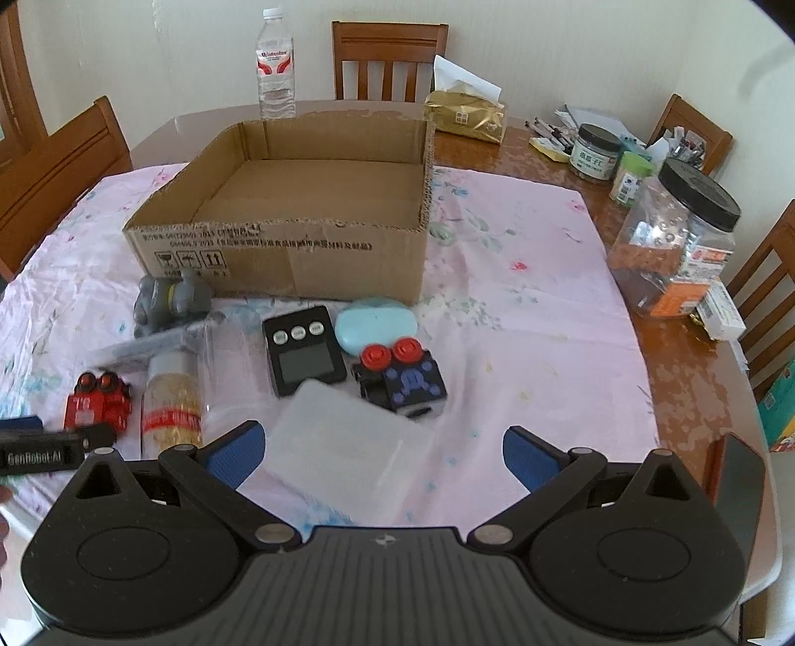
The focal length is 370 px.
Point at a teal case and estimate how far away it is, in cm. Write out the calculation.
Position in the image: (375, 323)
Endpoints: (336, 337), (413, 312)
Size in pixels = sqrt((413 - 336)**2 + (337 - 312)**2) = 81 px
Physical size ~ 5.8 cm
Depth = focal length * physical size / size in pixels = 370 * 5.8 / 81 = 26.5 cm
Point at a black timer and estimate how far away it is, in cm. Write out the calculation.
Position in the image: (302, 351)
Endpoints: (268, 359), (337, 341)
Size in pixels = sqrt((337 - 268)**2 + (359 - 341)**2) = 71 px
Physical size ~ 5.1 cm
Depth = focal length * physical size / size in pixels = 370 * 5.1 / 71 = 26.6 cm
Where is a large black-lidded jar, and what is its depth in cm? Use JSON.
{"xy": [676, 239], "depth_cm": 24.1}
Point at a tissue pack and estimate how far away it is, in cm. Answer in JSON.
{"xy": [467, 112], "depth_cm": 48.1}
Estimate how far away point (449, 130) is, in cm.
51.4
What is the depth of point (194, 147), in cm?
50.6
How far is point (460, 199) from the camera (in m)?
0.394
